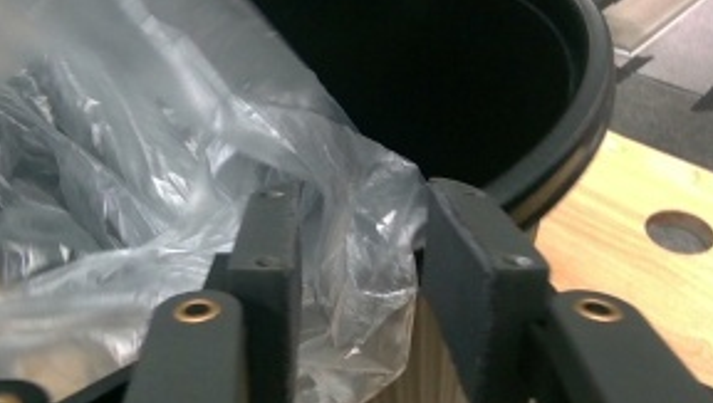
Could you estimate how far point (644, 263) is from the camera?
0.44 metres

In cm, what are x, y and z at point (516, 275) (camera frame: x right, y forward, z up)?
(2.2, 7.5, -1.0)

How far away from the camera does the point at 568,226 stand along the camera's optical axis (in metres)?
0.48

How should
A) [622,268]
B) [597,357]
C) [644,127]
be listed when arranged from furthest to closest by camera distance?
[644,127]
[622,268]
[597,357]

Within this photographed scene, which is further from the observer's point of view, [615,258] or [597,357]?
[615,258]

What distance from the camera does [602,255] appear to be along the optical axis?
0.45 metres

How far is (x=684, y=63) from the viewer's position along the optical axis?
1744mm

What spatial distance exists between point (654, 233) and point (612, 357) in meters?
0.45

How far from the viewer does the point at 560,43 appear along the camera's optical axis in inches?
8.22

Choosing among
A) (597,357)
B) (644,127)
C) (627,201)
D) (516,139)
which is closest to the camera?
(597,357)

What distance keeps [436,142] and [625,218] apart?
24.6 centimetres

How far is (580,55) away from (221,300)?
0.539ft

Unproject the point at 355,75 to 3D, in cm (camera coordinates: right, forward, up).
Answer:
(-0.1, 32.5, 7.6)

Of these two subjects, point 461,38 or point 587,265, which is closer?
point 461,38

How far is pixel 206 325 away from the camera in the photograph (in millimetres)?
65

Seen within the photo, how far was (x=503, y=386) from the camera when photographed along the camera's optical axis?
3.14 inches

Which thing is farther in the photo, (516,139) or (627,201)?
(627,201)

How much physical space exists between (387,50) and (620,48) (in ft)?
5.97

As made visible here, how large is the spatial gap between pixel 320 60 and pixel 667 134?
147.3cm

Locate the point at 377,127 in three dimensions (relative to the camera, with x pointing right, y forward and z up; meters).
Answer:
(0.012, 0.337, 0.047)

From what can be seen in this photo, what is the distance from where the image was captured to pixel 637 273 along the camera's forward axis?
0.43 meters

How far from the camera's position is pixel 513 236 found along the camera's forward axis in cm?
8.4

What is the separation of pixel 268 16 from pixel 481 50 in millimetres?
126
